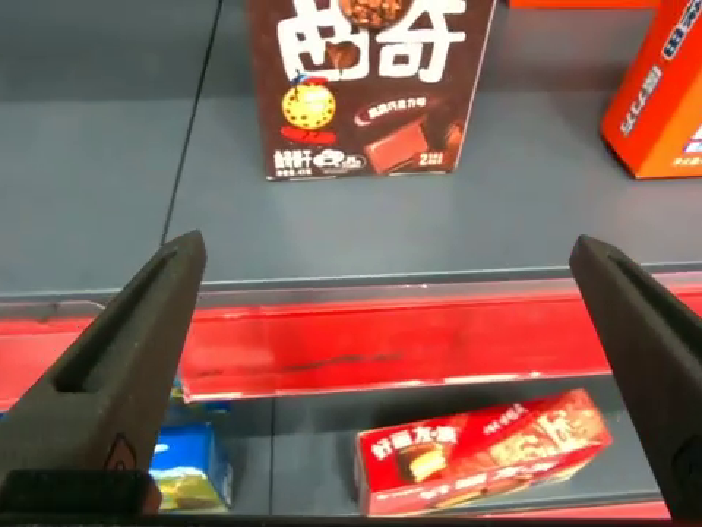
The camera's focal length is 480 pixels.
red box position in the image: <486, 448>
